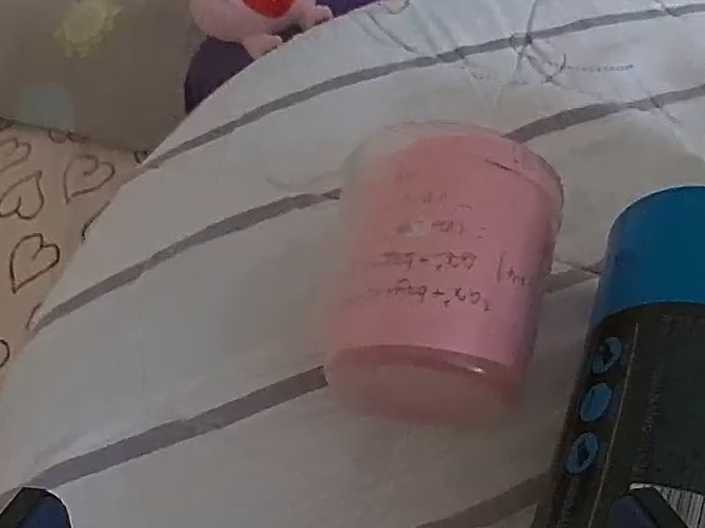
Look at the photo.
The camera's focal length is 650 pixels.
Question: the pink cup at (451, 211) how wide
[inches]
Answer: About 2.1in

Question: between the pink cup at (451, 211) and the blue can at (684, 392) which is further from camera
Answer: The pink cup

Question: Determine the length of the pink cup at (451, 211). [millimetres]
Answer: About 82mm

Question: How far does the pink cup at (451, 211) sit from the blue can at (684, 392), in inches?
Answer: About 2.9in

